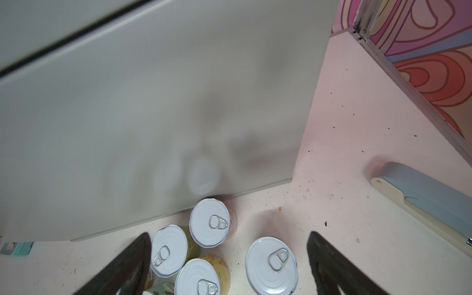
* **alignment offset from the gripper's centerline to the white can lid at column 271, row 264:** right 6.7 centimetres / down 16.3 centimetres
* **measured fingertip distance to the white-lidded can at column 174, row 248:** 23.7 centimetres
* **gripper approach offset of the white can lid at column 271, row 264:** 8.0 centimetres
